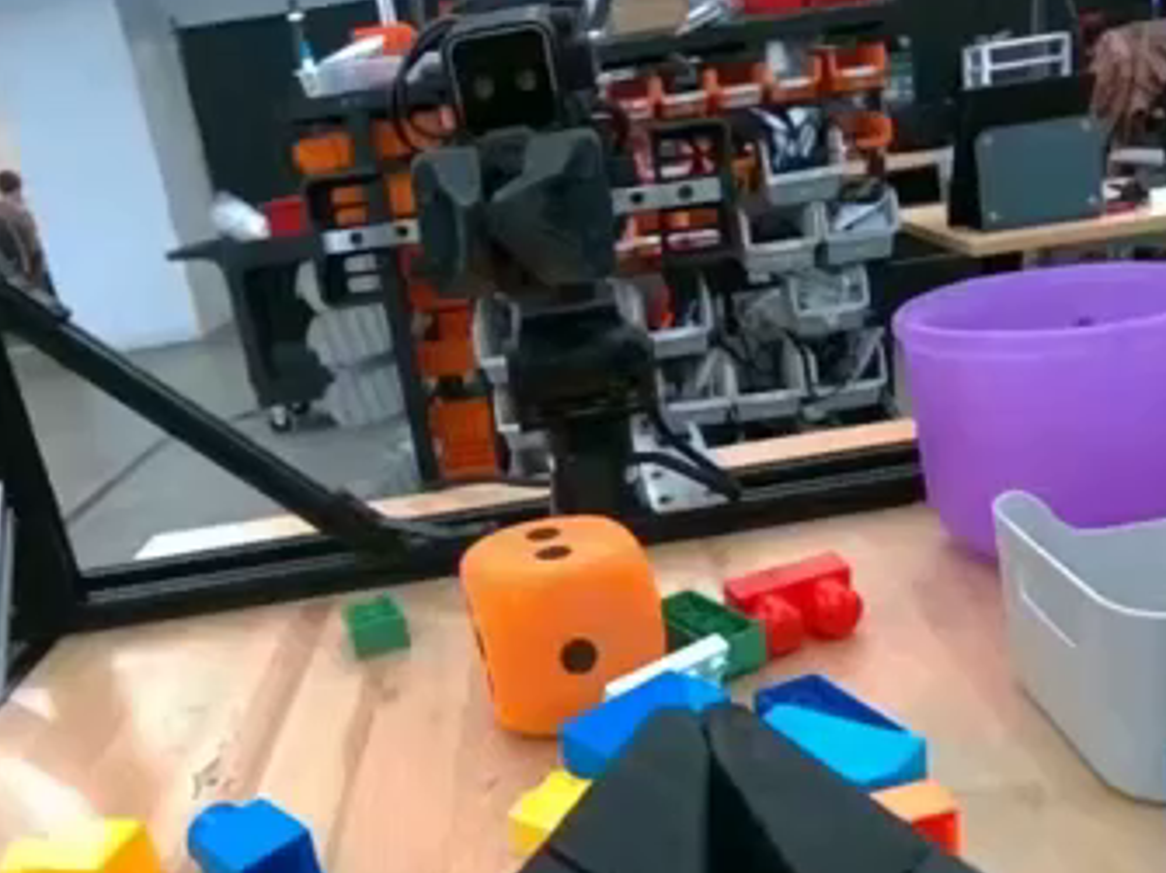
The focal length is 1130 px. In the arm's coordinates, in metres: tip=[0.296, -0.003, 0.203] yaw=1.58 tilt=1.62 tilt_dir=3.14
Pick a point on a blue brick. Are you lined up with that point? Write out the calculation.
Blue brick: pixel (248, 843)
Where the gripper would land if lowered vertically: below the picture
Gap right in the picture ≈ -0.162 m
Gap up in the picture ≈ 0.270 m
Picture right, in the arm's axes = (cos(yaw), sin(yaw)) = (cos(1.58), sin(1.58)) = (-0.009, 1.000)
Picture up, in the arm's axes = (-sin(yaw), cos(yaw)) = (-1.000, -0.009)
Move = gap right · picture right + gap up · picture up = -0.162 · (-0.009, 1.000) + 0.270 · (-1.000, -0.009) = (-0.269, -0.164) m
New position = tip + move = (0.296, -0.003) + (-0.269, -0.164) = (0.027, -0.167) m
Distance to move = √((-0.269)² + (-0.164)²) = 0.315 m
Lined up (within 0.02 m)? 0.315 ≥ 0.02, so no
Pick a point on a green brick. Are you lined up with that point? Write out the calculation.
Green brick: pixel (697, 617)
Where the gripper would land if lowered vertically: below the picture
Gap right in the picture ≈ 0.023 m
Gap up in the picture ≈ 0.419 m
Picture right, in the arm's axes = (cos(yaw), sin(yaw)) = (cos(1.58), sin(1.58)) = (-0.009, 1.000)
Picture up, in the arm's axes = (-sin(yaw), cos(yaw)) = (-1.000, -0.009)
Move = gap right · picture right + gap up · picture up = 0.023 · (-0.009, 1.000) + 0.419 · (-1.000, -0.009) = (-0.419, 0.019) m
New position = tip + move = (0.296, -0.003) + (-0.419, 0.019) = (-0.123, 0.016) m
Distance to move = √((-0.419)² + 0.019²) = 0.419 m
Lined up (within 0.02 m)? 0.419 ≥ 0.02, so no
